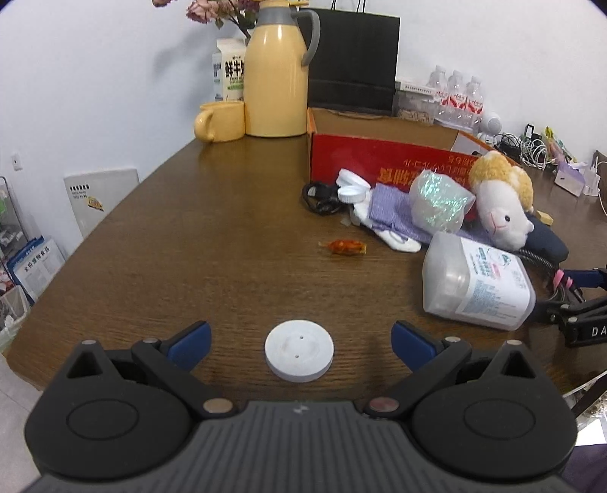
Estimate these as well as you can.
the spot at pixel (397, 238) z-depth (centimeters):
25
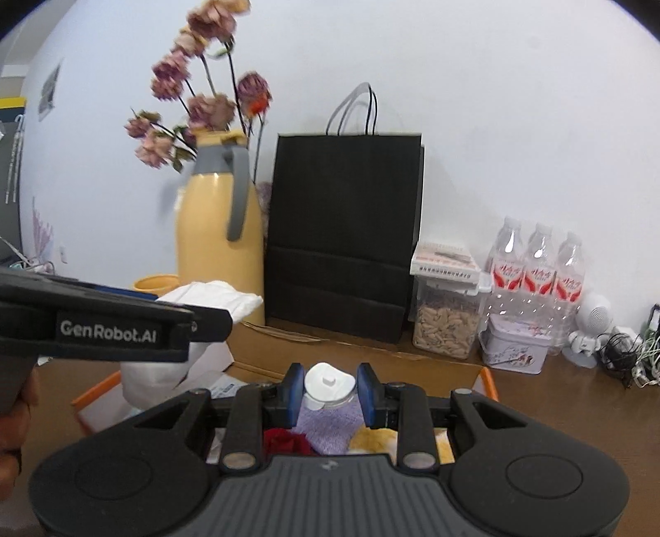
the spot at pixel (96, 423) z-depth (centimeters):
18
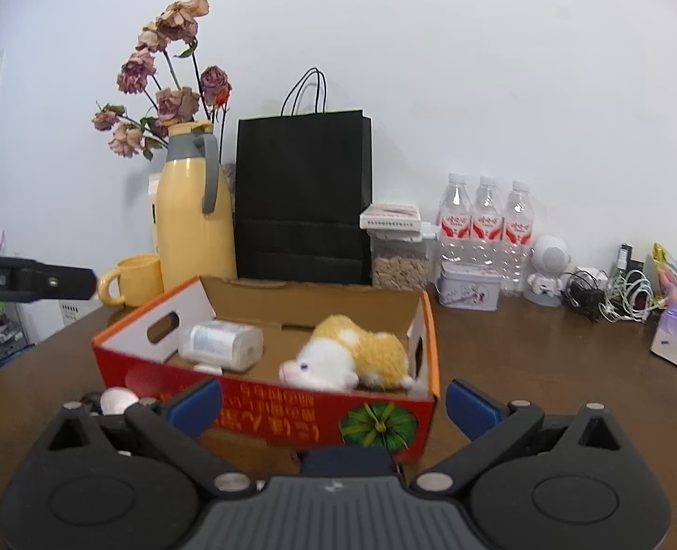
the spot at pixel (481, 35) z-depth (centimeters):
53
